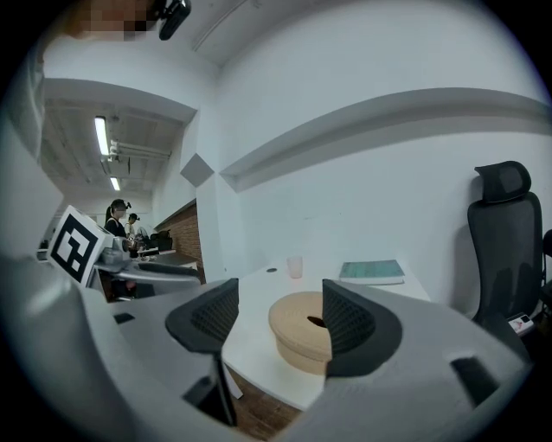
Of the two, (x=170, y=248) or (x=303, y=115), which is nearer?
(x=303, y=115)

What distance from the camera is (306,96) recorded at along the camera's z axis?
492mm

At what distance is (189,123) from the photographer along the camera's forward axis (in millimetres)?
978

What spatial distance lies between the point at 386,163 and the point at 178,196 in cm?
238.7

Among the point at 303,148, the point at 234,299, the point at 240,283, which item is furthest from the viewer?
the point at 303,148

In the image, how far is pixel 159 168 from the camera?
10.105 ft

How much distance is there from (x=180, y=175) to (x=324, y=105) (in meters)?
2.125

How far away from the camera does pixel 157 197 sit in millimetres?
3232

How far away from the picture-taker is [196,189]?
113.4cm

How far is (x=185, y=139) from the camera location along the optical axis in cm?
98.2

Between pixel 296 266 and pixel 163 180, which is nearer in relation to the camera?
pixel 296 266

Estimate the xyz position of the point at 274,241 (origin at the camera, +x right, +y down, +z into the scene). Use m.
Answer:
(-0.009, 0.138, 0.855)

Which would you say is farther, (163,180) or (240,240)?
(163,180)

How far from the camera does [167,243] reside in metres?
2.009

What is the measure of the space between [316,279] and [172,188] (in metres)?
2.644

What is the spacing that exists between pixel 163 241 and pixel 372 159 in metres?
3.020

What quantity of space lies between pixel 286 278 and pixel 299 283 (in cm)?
9.3

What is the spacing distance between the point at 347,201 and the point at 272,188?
471 millimetres

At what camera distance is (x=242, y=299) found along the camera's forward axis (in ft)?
1.523

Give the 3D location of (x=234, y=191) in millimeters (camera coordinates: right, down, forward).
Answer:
(-349, -243, 1033)

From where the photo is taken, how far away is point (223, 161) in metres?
0.894

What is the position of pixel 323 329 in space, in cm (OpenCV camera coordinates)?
(8.1, 19.0, 18.2)

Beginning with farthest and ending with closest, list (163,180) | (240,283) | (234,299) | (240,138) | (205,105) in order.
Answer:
1. (163,180)
2. (205,105)
3. (240,138)
4. (240,283)
5. (234,299)
